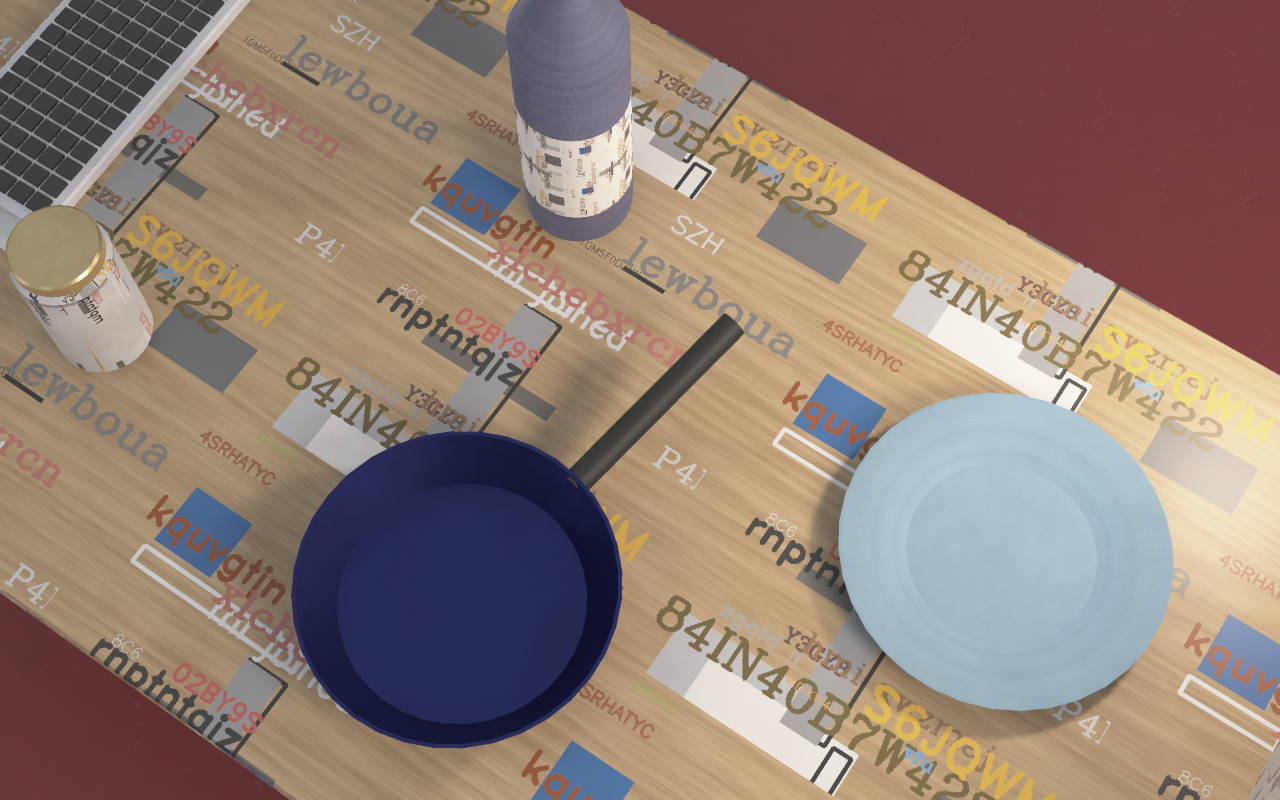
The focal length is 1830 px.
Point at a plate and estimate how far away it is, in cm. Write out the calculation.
Location: (1006, 551)
Endpoints: (862, 460), (1149, 642)
Apparent size = √((1149 − 862)² + (642 − 460)²) = 340 px
True size ≈ 24.7 cm
Distance = focal length × true size ÷ apparent size = 1830 × 24.7 ÷ 340 = 132.9 cm
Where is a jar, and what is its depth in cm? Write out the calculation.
Location: (79, 288)
Endpoints: (35, 313), (123, 263)
Apparent size = √((123 − 35)² + (313 − 263)²) = 101 px
True size ≈ 7.2 cm
Distance = focal length × true size ÷ apparent size = 1830 × 7.2 ÷ 101 = 130.5 cm
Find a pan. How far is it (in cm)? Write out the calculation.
Location: (471, 576)
Endpoints: (500, 435), (594, 671)
Apparent size = √((594 − 500)² + (671 − 435)²) = 254 px
True size ≈ 19.4 cm
Distance = focal length × true size ÷ apparent size = 1830 × 19.4 ÷ 254 = 139.8 cm
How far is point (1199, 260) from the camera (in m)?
2.250
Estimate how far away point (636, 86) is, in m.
1.547
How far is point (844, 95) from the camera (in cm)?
234.6
